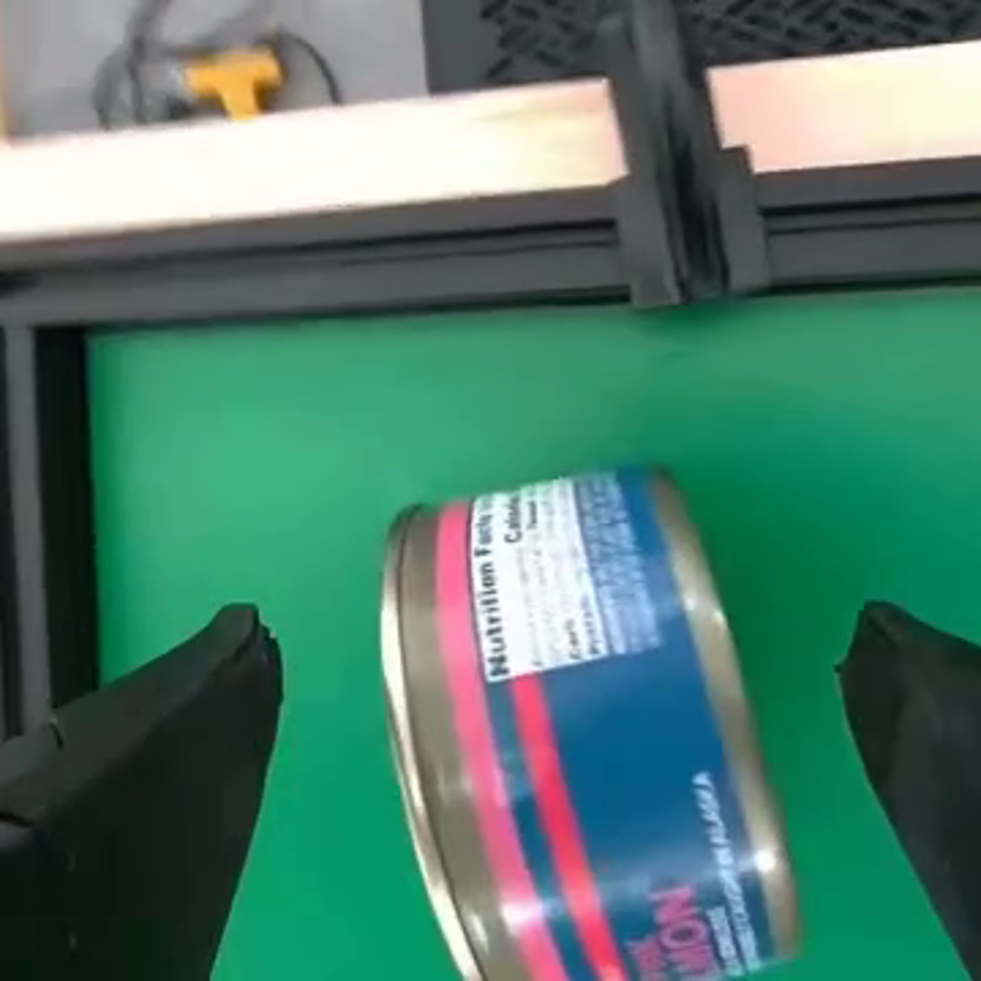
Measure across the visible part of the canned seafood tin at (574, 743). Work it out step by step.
Real span ≈ 4.8 cm
Opposite edges: (400, 780), (747, 707)
Span in the image = √((747 − 400)² + (780 − 707)²) = 355 px
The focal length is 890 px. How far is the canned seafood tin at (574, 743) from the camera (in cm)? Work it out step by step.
Depth = focal length × real span / span in the image = 890 × 4.8 / 355 = 12.0 cm
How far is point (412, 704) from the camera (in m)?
0.123
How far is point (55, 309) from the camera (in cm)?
21.0
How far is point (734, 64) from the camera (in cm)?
18.5
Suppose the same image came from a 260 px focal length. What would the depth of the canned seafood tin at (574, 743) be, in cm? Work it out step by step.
Depth = focal length × real span / span in the image = 260 × 4.8 / 355 = 3.5 cm
